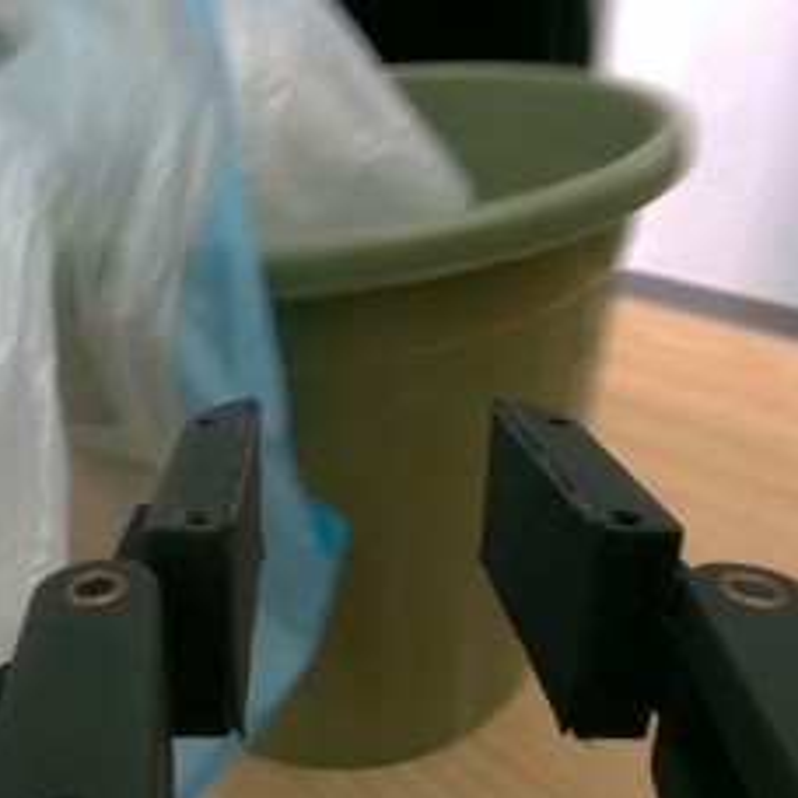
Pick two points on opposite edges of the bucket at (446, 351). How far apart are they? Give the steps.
Real size ~ 26.2 cm
Edge pixels: (304, 760), (518, 64)
Apparent size = sqrt((518 - 304)**2 + (760 - 64)**2) = 728 px
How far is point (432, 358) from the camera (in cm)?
17.1
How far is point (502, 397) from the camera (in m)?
0.186
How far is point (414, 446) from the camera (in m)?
0.187
